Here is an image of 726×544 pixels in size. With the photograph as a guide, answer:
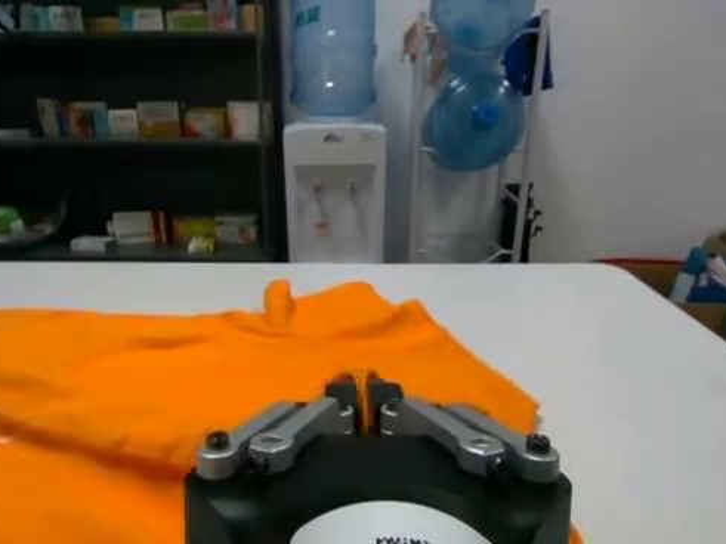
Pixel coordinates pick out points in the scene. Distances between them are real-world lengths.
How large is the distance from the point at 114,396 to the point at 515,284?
0.424 metres

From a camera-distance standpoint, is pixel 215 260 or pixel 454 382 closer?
pixel 454 382

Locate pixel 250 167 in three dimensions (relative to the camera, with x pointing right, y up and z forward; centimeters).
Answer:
(-41.6, 38.3, 178.6)

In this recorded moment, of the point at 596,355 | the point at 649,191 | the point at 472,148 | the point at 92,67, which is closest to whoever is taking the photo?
the point at 596,355

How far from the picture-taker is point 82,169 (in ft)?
5.814

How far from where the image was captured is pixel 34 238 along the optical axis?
5.394ft

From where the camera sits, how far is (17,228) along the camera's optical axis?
1.573 meters

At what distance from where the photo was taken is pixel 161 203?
1826 millimetres

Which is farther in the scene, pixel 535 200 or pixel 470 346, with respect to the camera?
pixel 535 200

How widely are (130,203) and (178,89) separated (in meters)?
0.462

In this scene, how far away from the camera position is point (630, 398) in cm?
36.9

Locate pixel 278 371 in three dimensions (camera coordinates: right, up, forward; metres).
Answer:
(-0.068, -0.080, 0.391)

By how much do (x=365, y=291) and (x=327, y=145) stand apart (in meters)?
0.970

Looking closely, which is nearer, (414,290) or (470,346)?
(470,346)

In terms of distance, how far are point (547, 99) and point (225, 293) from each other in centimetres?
157.1

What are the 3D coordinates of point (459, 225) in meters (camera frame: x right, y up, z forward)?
(0.363, 0.177, 1.894)

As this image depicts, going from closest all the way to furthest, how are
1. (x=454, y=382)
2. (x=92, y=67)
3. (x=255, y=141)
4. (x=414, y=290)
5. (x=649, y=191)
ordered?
1. (x=454, y=382)
2. (x=414, y=290)
3. (x=255, y=141)
4. (x=92, y=67)
5. (x=649, y=191)

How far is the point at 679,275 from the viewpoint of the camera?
1.760 metres

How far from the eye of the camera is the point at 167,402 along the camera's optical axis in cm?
34.6

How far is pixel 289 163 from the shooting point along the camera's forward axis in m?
1.420

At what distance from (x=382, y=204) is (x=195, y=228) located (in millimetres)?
718

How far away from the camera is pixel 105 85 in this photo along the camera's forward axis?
5.596 ft

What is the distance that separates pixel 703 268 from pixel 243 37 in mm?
1668
